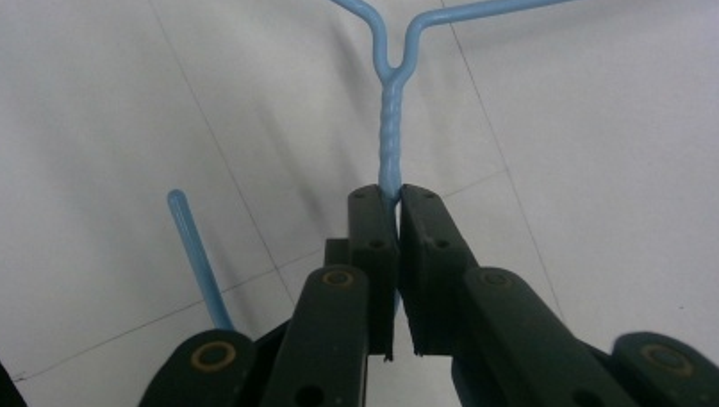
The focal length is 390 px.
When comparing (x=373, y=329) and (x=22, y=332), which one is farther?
(x=22, y=332)

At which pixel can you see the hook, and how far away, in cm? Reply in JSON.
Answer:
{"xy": [191, 245], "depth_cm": 13.9}

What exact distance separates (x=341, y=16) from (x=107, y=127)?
3.52 inches

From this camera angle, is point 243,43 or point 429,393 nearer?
point 243,43

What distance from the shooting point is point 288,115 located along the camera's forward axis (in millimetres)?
135

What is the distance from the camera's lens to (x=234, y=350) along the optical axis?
5.5cm

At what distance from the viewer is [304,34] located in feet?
0.432

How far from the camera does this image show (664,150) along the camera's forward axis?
14.4 cm

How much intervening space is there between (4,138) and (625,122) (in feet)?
0.722

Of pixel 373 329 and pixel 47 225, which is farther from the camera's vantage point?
pixel 47 225

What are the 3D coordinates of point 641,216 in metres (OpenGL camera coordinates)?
(0.107, -0.005, -0.148)

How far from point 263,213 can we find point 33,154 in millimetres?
82

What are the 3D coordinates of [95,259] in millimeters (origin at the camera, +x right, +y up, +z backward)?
(-96, -20, -139)

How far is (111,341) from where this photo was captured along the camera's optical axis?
0.469 ft

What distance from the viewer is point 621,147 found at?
0.470ft

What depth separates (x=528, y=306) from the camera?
63 millimetres

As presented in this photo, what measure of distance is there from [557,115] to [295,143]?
0.095 m

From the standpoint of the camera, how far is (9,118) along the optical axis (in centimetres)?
13.0
